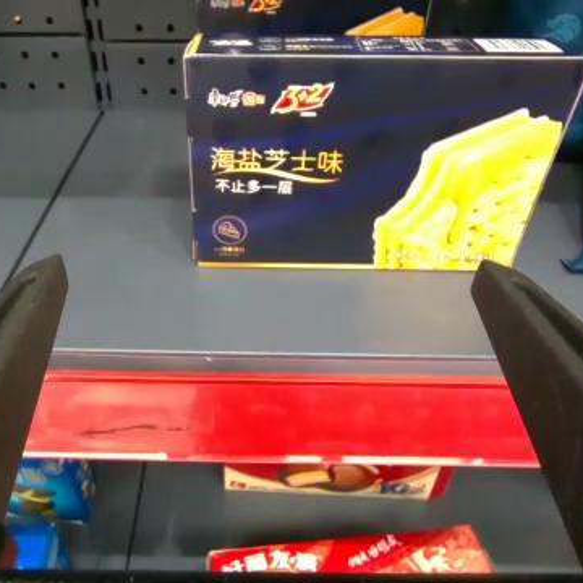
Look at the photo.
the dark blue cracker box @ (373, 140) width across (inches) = 4.2
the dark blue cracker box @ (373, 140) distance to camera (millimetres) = 229
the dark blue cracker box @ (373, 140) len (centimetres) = 15.8
